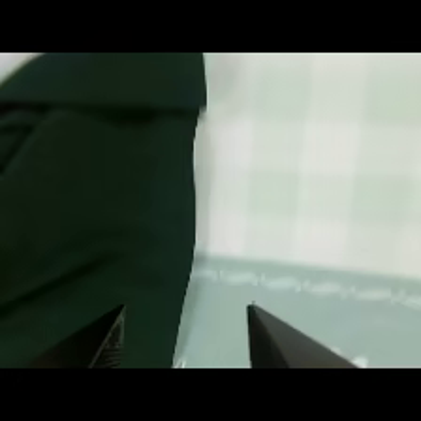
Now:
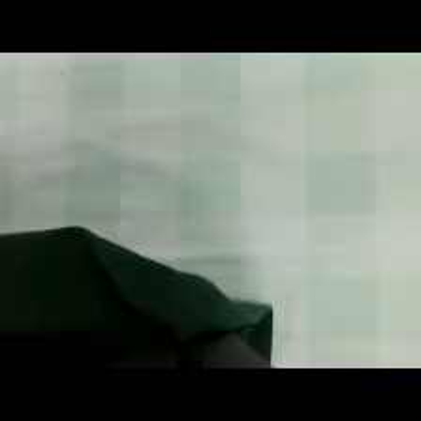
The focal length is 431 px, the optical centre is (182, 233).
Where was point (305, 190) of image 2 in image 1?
out of view
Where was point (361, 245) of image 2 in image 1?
out of view
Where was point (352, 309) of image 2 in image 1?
out of view
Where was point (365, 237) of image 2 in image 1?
out of view
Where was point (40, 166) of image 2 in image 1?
out of view
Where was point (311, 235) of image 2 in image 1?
out of view
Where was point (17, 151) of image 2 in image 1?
out of view
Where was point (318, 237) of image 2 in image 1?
out of view
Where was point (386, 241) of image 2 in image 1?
out of view
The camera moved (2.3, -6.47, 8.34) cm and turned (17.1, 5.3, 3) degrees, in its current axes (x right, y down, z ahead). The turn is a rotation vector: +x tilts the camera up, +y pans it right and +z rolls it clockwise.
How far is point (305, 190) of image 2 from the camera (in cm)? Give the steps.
Same point in image 1: out of view, so can't triangulate
Estimated depth ≈ 26.2 cm
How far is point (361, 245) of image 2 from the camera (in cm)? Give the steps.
Same point in image 1: out of view, so can't triangulate
Estimated depth ≈ 25.4 cm
